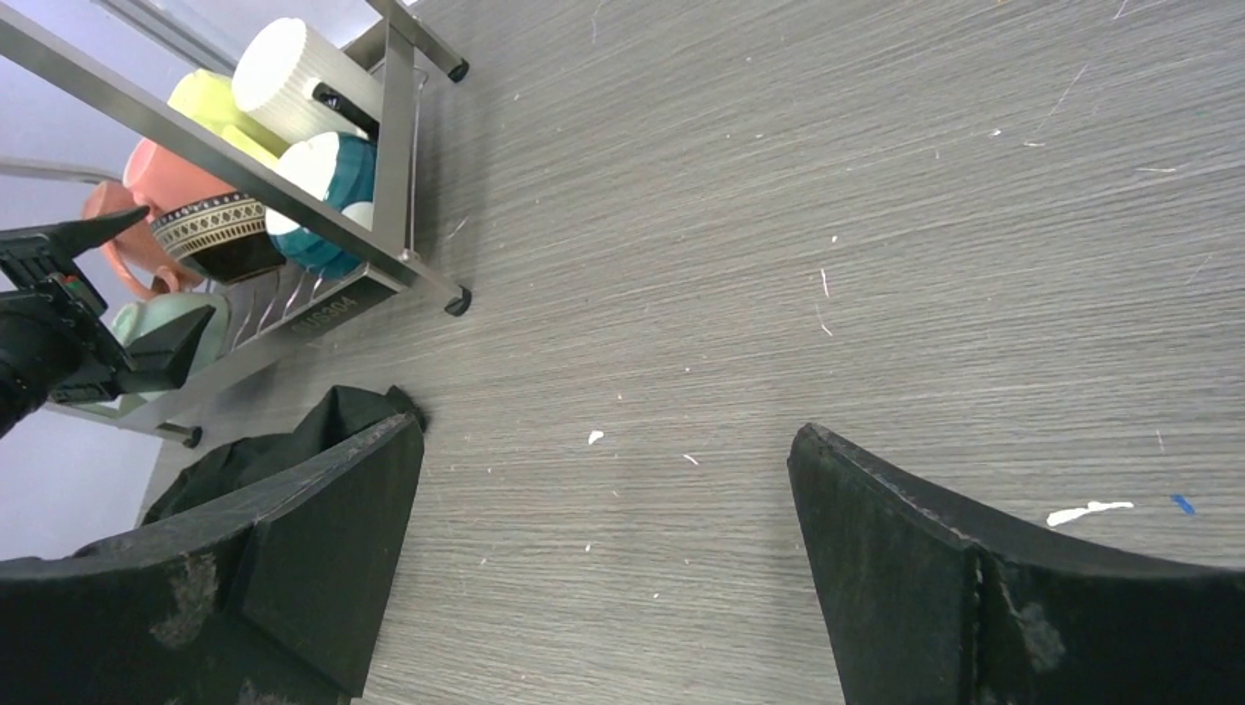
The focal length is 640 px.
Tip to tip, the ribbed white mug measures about 12 cm.
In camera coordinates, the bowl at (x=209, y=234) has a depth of 51 cm.
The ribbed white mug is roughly 8 cm across.
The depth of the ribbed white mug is 47 cm.
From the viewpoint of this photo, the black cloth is 48 cm away.
